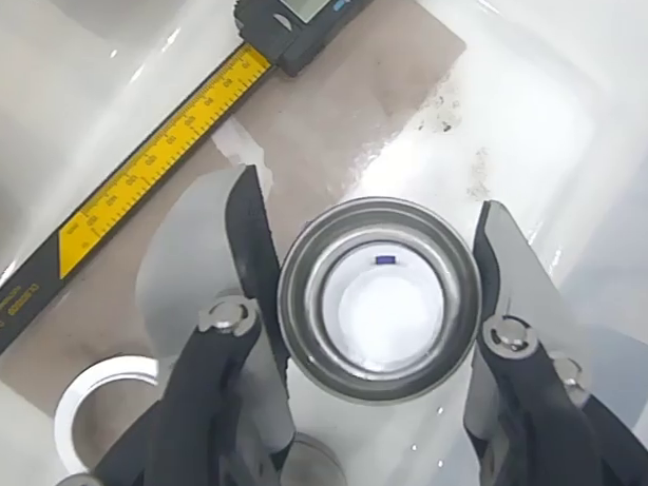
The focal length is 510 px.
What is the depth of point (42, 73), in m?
0.16
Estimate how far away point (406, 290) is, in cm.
10.8
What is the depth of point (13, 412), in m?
0.18
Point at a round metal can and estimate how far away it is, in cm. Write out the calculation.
Location: (379, 286)
Opposite edges: (279, 299), (479, 299)
Size in pixels = 479 - 279 = 200 px
Actual size ≈ 4.3 cm
Distance = focal length · actual size / size in pixels = 510 · 4.3 / 200 = 11.0 cm
